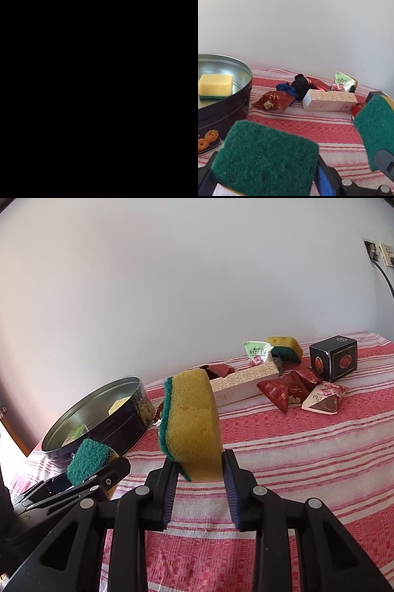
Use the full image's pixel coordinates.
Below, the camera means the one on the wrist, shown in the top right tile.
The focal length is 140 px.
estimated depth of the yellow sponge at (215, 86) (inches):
9.2
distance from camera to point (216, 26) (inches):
12.9
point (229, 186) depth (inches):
2.7
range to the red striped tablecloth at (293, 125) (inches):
9.6
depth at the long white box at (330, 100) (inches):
11.1
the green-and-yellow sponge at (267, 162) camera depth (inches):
3.3
